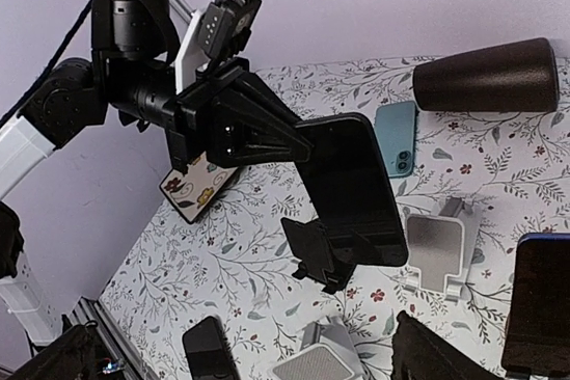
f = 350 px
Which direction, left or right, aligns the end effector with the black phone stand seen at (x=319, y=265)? right
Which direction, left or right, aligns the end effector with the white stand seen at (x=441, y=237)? right
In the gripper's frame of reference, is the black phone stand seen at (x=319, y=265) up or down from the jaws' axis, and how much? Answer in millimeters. 198 millimeters down
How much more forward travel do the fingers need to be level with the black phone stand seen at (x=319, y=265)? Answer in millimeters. around 259 millimeters
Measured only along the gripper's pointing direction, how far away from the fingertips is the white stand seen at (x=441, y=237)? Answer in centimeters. around 18.1 centimeters
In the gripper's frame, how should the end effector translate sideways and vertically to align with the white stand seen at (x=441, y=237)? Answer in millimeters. 197 millimeters right, 105 millimeters down
